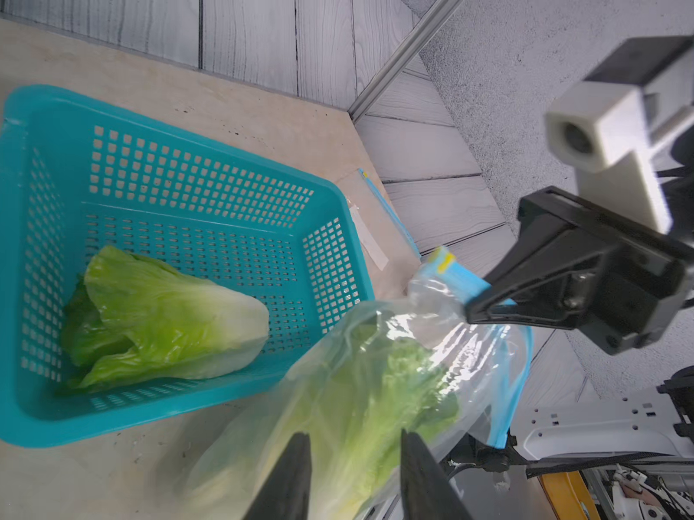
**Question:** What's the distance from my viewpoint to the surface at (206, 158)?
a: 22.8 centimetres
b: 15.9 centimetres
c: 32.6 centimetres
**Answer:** c: 32.6 centimetres

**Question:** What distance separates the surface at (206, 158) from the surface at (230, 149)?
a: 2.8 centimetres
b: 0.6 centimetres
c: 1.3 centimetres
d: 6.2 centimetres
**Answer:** a: 2.8 centimetres

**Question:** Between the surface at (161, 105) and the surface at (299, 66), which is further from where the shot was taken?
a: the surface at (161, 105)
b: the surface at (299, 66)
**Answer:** b: the surface at (299, 66)

